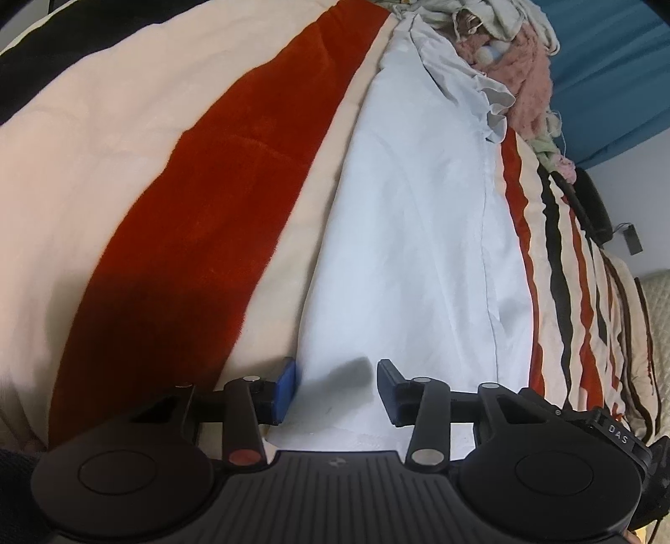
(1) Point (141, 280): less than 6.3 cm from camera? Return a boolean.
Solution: false
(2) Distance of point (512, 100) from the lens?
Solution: around 41.2 cm
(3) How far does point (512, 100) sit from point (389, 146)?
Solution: around 37.2 cm
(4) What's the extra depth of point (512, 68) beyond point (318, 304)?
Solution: around 58.7 cm
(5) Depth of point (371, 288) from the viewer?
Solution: around 19.7 cm
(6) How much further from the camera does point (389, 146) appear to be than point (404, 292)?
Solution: around 4.9 cm
